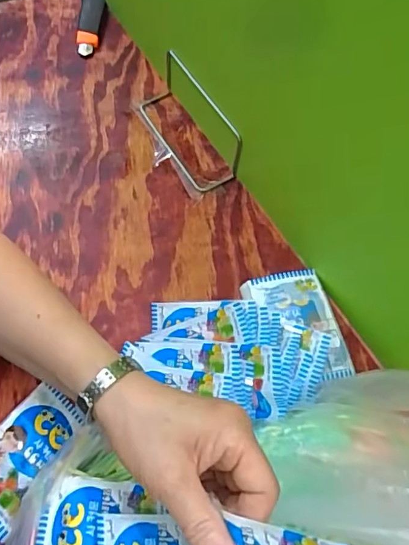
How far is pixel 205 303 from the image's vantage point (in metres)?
0.468

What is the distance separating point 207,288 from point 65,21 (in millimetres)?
454

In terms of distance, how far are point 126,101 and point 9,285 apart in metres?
0.352

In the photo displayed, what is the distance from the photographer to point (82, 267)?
1.674 ft

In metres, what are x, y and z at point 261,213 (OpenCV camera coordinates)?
(0.061, -0.069, 0.551)

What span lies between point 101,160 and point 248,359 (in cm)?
29.4

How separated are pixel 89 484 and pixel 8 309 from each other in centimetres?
16.8

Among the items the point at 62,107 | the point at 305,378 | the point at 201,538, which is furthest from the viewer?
the point at 62,107

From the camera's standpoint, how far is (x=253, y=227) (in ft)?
1.783

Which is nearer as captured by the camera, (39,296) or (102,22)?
(39,296)

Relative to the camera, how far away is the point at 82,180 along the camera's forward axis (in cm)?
55.0

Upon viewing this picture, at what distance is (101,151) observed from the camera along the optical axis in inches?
22.41

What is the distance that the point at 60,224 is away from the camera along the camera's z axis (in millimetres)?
527

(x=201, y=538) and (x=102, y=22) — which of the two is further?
(x=102, y=22)

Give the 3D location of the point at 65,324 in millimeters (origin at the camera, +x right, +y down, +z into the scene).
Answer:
(-96, 34, 329)

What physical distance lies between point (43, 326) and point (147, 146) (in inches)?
12.38

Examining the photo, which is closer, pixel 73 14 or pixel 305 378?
pixel 305 378

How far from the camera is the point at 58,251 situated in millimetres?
515

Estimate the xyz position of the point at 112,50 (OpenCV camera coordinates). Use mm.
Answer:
(-128, -311, 627)

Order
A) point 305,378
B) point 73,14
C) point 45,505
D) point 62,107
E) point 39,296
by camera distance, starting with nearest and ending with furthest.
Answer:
1. point 39,296
2. point 45,505
3. point 305,378
4. point 62,107
5. point 73,14

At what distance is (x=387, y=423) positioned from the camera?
0.367 m

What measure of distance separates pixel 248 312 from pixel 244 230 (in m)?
0.124

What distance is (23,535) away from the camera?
15.39 inches
